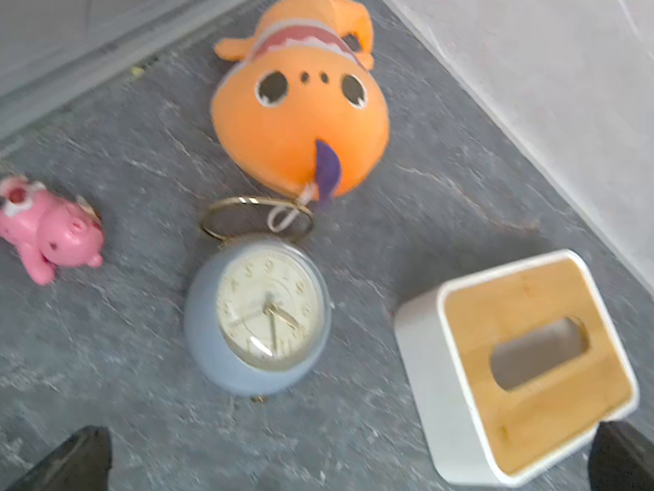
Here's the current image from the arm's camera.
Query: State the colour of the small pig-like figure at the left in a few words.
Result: pink
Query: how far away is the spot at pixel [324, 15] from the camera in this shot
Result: Its depth is about 39.8 cm.
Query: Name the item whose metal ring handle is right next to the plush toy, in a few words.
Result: the alarm clock
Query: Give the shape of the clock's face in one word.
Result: round
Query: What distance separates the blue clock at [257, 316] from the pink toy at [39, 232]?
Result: Close to 12.5 cm.
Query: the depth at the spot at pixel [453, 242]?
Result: The spot at pixel [453, 242] sits about 44.8 cm away.
